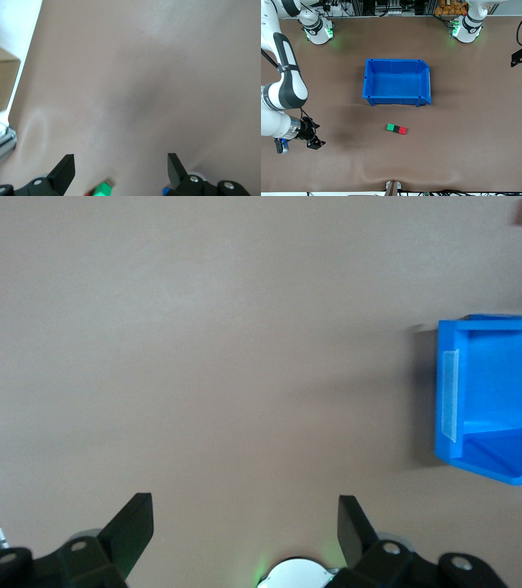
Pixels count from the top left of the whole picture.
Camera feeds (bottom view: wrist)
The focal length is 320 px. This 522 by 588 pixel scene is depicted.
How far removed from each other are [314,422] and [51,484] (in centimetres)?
55.9

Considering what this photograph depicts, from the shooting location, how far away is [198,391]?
1.933 ft

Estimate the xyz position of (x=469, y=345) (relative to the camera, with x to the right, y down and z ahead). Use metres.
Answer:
(0.364, -0.088, 0.554)

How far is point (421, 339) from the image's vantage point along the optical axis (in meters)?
0.545

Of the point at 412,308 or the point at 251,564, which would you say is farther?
the point at 251,564

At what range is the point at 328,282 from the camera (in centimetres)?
53.2

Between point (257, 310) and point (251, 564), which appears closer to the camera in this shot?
point (257, 310)

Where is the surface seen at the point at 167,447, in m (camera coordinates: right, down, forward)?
(-0.189, 0.102, 0.622)

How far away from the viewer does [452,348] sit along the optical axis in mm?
492

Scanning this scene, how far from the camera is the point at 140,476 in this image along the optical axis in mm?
641

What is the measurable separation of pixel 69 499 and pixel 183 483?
25.3 centimetres

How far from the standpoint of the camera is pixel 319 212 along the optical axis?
51.0 cm

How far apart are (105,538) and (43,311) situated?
59.9 centimetres

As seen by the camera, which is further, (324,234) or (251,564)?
(251,564)

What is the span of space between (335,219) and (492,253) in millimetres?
263

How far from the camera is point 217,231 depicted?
52.2 cm

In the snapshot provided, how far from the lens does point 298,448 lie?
1.998ft
